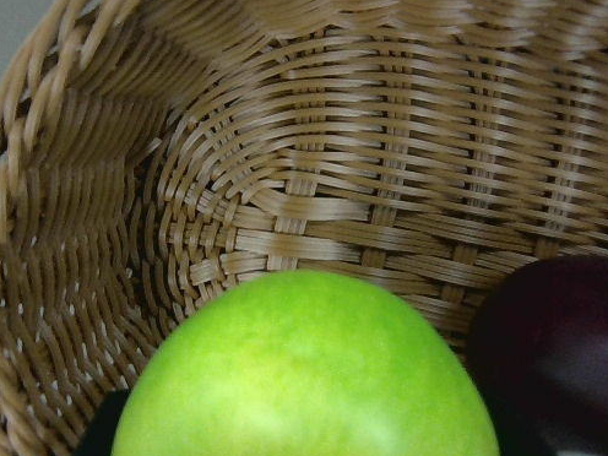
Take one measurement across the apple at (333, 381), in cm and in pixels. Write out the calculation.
True span ~ 8.6 cm
Opposite edges: (137, 381), (471, 381)
Span in pixels = 471 - 137 = 334 px
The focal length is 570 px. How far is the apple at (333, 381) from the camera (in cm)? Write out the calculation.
Distance = focal length * true span / span in pixels = 570 * 8.6 / 334 = 14.7 cm
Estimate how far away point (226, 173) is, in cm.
21.1
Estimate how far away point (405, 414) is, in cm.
13.0
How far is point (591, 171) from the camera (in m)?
0.217
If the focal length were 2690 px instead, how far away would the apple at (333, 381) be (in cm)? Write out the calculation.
Distance = focal length * true span / span in pixels = 2690 * 8.6 / 334 = 69.3 cm
